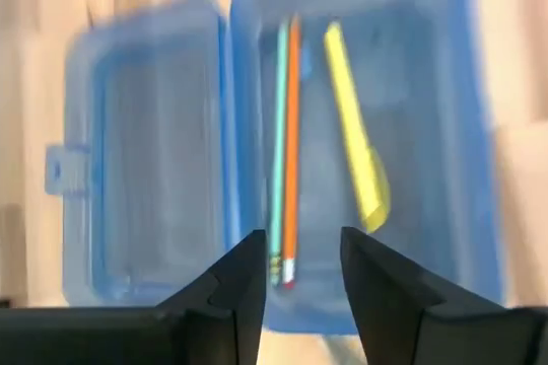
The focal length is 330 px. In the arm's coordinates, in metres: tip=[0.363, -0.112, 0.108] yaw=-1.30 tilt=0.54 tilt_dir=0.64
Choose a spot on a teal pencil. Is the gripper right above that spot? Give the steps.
Teal pencil: pixel (283, 33)
Where the gripper would land: (323, 238)
Gap right in the image ~ -0.023 m
Gap up in the image ~ 0.145 m
Image right, in the arm's axes = (cos(yaw), sin(yaw)) = (cos(-1.30), sin(-1.30)) = (0.267, -0.964)
Image up, in the arm's axes = (-sin(yaw), cos(yaw)) = (0.964, 0.267)
Move = gap right * image right + gap up * image up = -0.023 * (0.267, -0.964) + 0.145 * (0.964, 0.267) = (0.134, 0.061) m
Goal = tip + move = (0.363, -0.112) + (0.134, 0.061) = (0.497, -0.051) m
Distance to move = sqrt(0.134**2 + 0.061**2) = 0.147 m
Lined up (within 0.02 m)? 0.147 >= 0.02, so no
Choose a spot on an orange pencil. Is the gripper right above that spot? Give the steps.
Orange pencil: pixel (290, 233)
Where the gripper would land: (323, 238)
Gap right in the image ~ -0.022 m
Gap up in the image ~ 0.004 m
Image right, in the arm's axes = (cos(yaw), sin(yaw)) = (cos(-1.30), sin(-1.30)) = (0.267, -0.964)
Image up, in the arm's axes = (-sin(yaw), cos(yaw)) = (0.964, 0.267)
Move = gap right * image right + gap up * image up = -0.022 * (0.267, -0.964) + 0.004 * (0.964, 0.267) = (-0.002, 0.022) m
Goal = tip + move = (0.363, -0.112) + (-0.002, 0.022) = (0.361, -0.090) m
Distance to move = sqrt((-0.002)**2 + 0.022**2) = 0.022 m
Lined up (within 0.02 m)? 0.022 >= 0.02, so no
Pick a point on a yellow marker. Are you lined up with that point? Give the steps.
Yellow marker: pixel (371, 192)
Where the gripper would land: (323, 238)
Gap right in the image ~ 0.032 m
Gap up in the image ~ 0.029 m
Image right, in the arm's axes = (cos(yaw), sin(yaw)) = (cos(-1.30), sin(-1.30)) = (0.267, -0.964)
Image up, in the arm's axes = (-sin(yaw), cos(yaw)) = (0.964, 0.267)
Move = gap right * image right + gap up * image up = 0.032 * (0.267, -0.964) + 0.029 * (0.964, 0.267) = (0.037, -0.023) m
Goal = tip + move = (0.363, -0.112) + (0.037, -0.023) = (0.400, -0.135) m
Distance to move = sqrt(0.037**2 + (-0.023)**2) = 0.044 m
Lined up (within 0.02 m)? 0.044 >= 0.02, so no
